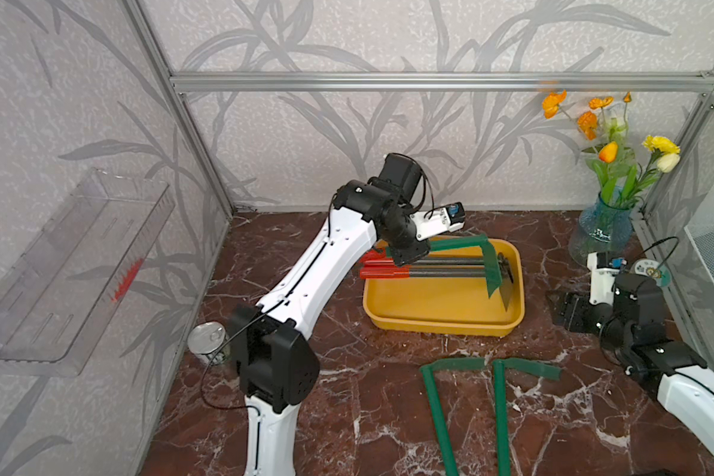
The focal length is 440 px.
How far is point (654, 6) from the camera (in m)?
0.87
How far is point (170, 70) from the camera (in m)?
0.94
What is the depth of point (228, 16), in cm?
87.8
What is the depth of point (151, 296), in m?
0.93
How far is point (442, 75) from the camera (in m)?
0.97
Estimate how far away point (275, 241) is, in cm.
116.7
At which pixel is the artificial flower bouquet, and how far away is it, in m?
(622, 175), 0.958 m
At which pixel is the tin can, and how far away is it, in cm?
(208, 340), 91.9 cm
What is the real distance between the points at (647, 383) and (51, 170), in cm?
93.5
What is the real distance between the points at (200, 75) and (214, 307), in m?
0.52
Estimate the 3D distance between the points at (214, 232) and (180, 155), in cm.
25.2
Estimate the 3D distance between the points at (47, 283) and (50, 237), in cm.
7.2
